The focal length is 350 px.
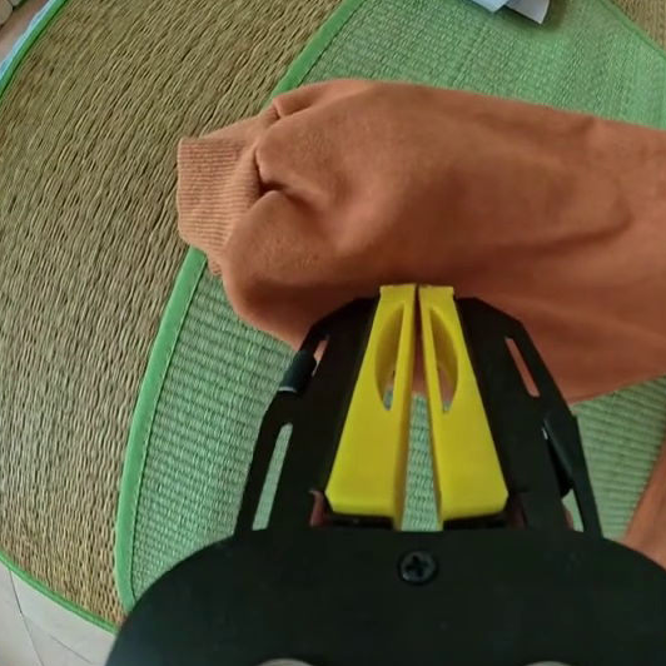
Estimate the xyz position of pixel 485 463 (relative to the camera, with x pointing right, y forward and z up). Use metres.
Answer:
(0.030, 0.066, -0.028)

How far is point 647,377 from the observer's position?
0.639 feet

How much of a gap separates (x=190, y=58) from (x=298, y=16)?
3.11 inches

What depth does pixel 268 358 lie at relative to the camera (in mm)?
203

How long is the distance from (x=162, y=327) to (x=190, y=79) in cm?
15.8

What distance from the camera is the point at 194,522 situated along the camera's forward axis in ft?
0.69

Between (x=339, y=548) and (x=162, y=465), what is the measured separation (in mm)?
195

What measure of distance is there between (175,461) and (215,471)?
0.03m

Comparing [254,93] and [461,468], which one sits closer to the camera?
[461,468]

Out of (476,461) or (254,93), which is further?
(254,93)

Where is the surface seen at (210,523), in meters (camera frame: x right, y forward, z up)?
(-0.084, 0.210, -0.122)

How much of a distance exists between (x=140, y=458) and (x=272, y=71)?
0.26m

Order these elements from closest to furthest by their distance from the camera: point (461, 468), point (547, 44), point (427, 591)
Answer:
point (427, 591)
point (461, 468)
point (547, 44)

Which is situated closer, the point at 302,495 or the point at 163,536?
the point at 302,495

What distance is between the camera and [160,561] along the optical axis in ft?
0.70

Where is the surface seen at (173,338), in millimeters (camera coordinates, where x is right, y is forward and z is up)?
(-95, 203, -4)

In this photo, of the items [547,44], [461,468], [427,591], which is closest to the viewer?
[427,591]

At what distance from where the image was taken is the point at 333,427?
80mm

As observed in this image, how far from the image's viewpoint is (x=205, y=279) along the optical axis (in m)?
0.20

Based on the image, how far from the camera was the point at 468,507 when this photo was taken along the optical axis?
61 millimetres

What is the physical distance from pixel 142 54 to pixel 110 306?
0.568 ft

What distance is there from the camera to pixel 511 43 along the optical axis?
183 millimetres

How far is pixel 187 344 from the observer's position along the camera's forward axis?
7.98 inches
